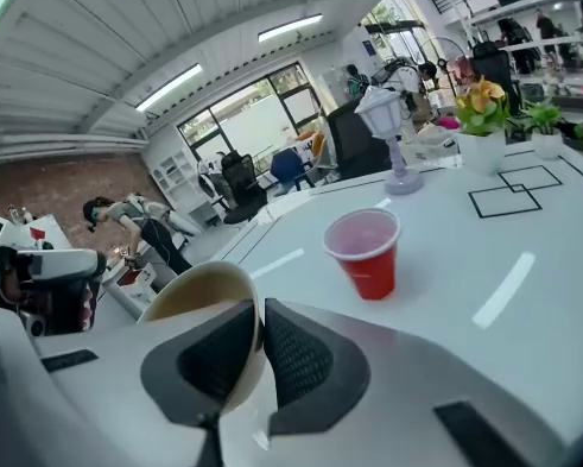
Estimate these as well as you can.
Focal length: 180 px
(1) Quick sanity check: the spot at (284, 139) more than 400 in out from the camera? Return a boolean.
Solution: false
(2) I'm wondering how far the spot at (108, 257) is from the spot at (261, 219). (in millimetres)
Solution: approx. 2570 mm
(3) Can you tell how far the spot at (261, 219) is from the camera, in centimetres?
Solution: approx. 53.0 cm
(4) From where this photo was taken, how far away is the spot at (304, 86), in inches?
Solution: approx. 146.8 in
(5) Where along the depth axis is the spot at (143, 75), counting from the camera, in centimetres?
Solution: approx. 132.5 cm
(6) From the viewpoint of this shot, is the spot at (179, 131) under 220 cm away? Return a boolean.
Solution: false
